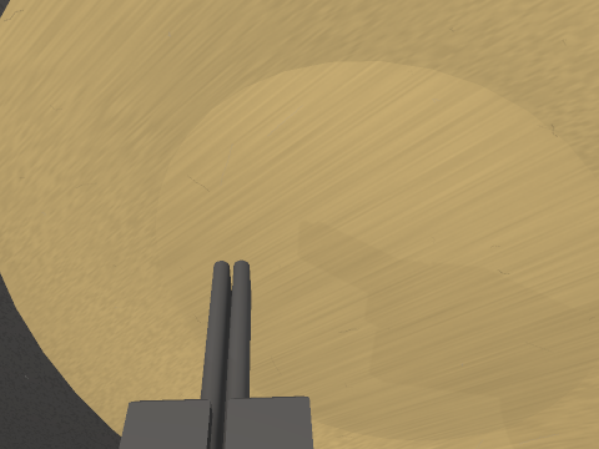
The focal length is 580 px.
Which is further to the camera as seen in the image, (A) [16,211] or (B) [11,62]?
(A) [16,211]

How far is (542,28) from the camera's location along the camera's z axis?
4.38 inches

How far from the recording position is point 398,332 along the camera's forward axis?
0.17m

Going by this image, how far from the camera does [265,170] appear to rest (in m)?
0.15

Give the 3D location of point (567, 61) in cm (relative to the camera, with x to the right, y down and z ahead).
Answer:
(5.2, -3.2, 11.4)

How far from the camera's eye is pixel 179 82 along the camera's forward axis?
140 millimetres

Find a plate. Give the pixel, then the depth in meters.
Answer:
(357, 205), 0.150 meters

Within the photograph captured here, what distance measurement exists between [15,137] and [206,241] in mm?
59

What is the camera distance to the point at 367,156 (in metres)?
0.14

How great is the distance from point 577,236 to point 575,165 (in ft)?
0.06

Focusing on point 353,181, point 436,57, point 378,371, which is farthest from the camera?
point 378,371

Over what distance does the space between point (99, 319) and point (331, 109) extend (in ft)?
0.35

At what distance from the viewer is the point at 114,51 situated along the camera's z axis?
0.13 m

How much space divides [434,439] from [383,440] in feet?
0.06

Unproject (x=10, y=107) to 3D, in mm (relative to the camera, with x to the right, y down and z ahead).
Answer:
(-73, -30, 144)

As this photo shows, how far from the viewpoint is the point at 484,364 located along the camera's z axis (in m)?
0.17

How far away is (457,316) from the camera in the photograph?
160mm
